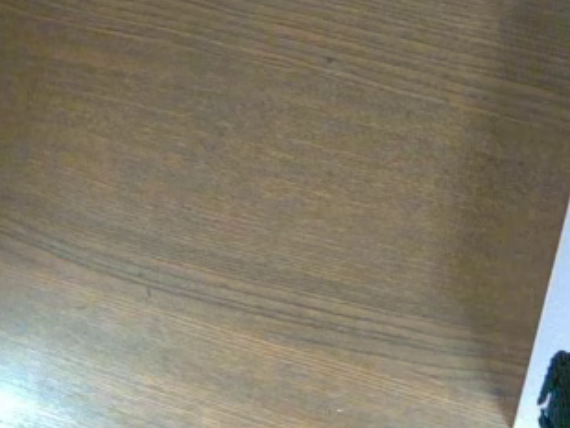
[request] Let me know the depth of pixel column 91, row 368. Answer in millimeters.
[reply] 417
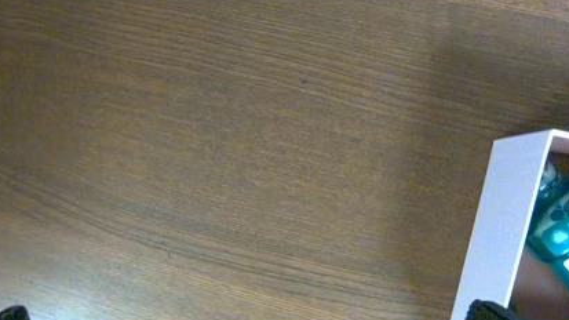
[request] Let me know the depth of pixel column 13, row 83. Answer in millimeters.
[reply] 421
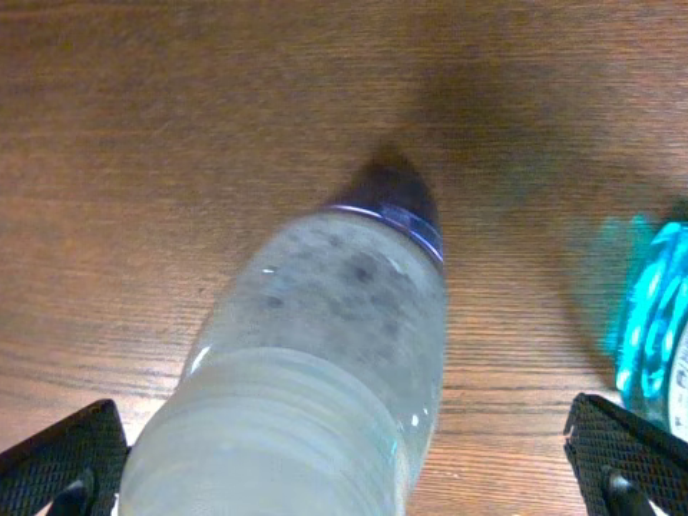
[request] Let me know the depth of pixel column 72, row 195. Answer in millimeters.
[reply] 198
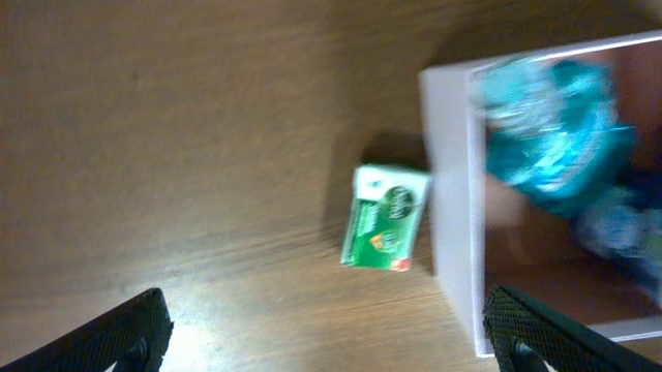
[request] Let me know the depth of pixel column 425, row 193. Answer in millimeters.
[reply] 288
